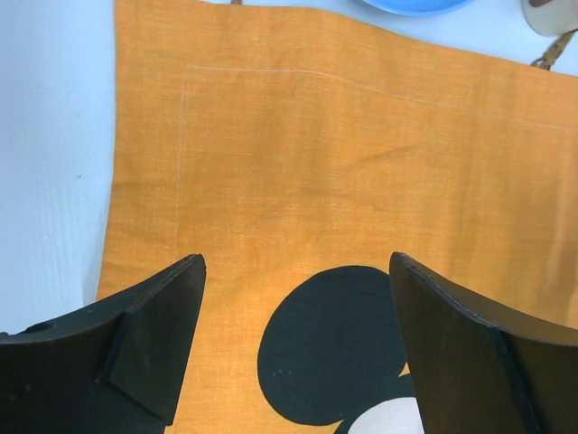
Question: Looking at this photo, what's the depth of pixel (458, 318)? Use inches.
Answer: ~3.3 in

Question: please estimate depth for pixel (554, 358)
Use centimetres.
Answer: ~5.3 cm

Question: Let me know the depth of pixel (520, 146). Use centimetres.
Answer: ~31.3 cm

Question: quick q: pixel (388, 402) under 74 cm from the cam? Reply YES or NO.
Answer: YES

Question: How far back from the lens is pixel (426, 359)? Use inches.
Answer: ~4.2 in

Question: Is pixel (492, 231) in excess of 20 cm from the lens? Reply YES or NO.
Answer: YES

